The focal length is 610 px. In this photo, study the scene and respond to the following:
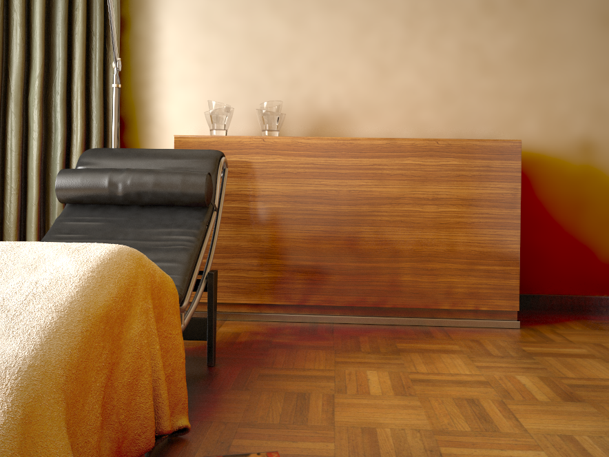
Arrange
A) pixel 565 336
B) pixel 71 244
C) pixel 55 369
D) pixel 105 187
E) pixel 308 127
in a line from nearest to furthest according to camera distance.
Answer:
pixel 55 369
pixel 71 244
pixel 105 187
pixel 565 336
pixel 308 127

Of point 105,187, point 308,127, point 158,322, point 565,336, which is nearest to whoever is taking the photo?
point 158,322

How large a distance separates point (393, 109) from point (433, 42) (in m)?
0.43

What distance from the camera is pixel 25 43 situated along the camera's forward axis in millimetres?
2873

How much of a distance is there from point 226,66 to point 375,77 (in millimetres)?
836

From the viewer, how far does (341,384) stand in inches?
80.9

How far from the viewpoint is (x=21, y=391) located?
90 centimetres

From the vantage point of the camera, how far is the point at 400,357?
240cm

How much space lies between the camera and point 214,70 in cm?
336

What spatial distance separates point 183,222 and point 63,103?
1.25 m

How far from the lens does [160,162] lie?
236cm

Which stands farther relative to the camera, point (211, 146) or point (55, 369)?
point (211, 146)

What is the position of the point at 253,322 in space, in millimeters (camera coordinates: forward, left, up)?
(2966, 244, -448)

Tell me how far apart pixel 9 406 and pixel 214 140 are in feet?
7.11

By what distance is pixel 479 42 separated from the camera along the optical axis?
328 cm

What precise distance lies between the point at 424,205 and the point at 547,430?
1384 mm

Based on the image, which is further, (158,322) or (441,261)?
(441,261)

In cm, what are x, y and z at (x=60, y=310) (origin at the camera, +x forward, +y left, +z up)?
(105, 42, -14)

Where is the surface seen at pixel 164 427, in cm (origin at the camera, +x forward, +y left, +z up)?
(138, 31, -44)

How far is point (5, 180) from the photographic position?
9.56 ft

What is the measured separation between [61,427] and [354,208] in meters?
2.11

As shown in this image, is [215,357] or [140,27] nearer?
[215,357]

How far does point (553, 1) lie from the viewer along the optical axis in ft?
10.7
